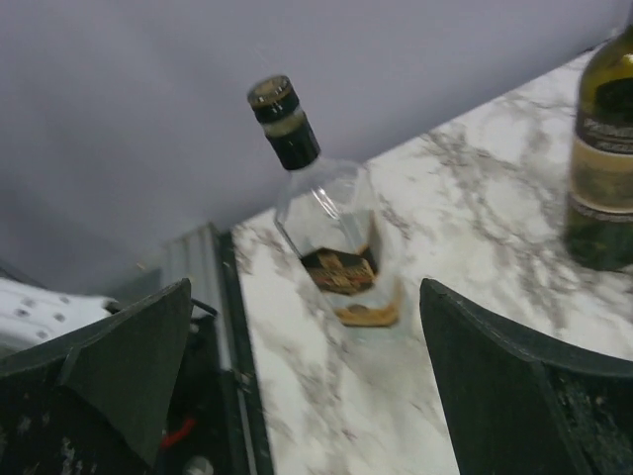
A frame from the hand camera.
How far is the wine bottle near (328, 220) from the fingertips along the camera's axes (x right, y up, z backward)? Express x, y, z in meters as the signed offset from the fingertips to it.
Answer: (0.012, 0.033, -0.118)
